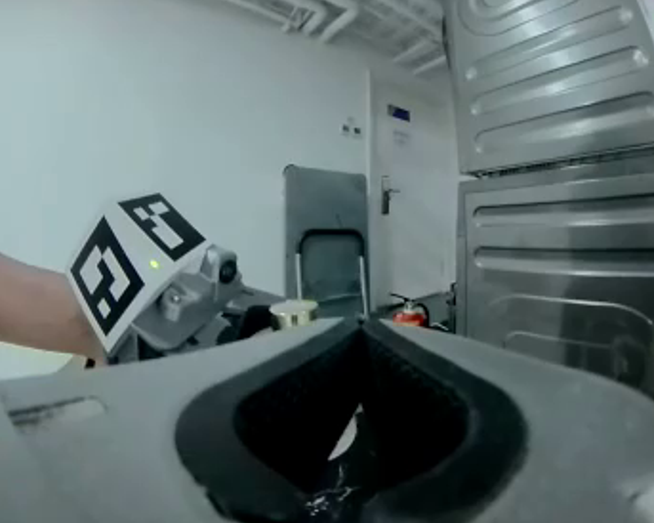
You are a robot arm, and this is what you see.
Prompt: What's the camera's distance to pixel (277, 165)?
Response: Roughly 6.2 ft

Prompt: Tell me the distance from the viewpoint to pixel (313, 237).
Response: Roughly 6.1 ft

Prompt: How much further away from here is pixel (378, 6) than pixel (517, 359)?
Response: Roughly 5.2 ft

